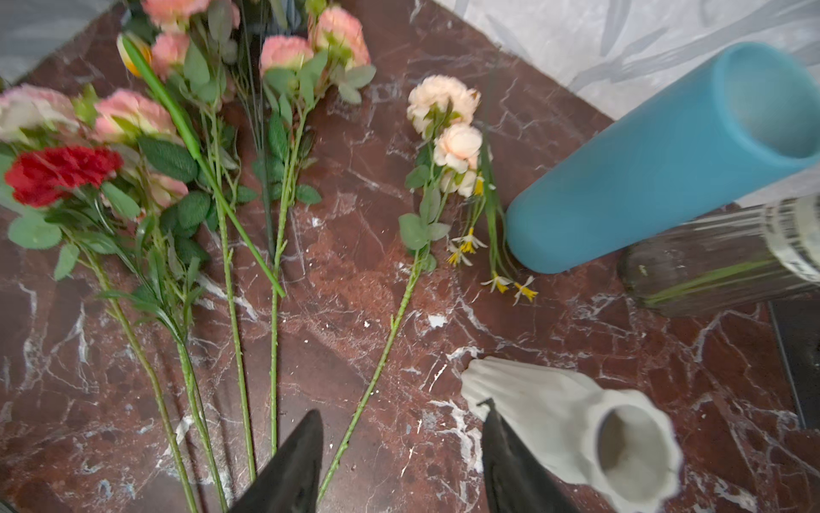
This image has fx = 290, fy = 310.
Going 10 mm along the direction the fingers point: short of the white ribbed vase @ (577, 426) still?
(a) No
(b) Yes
b
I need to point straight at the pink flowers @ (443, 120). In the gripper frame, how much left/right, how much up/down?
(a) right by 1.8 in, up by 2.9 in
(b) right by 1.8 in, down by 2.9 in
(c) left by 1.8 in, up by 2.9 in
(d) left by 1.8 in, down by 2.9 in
a
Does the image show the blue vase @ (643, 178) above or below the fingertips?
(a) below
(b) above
b
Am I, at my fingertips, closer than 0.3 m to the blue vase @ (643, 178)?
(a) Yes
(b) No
a
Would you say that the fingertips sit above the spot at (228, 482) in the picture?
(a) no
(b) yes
b
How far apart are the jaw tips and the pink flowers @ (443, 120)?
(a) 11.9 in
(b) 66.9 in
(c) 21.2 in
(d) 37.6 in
a
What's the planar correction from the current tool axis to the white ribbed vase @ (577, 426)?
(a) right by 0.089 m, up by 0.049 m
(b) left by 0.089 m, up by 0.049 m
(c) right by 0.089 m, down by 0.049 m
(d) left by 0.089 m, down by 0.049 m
c
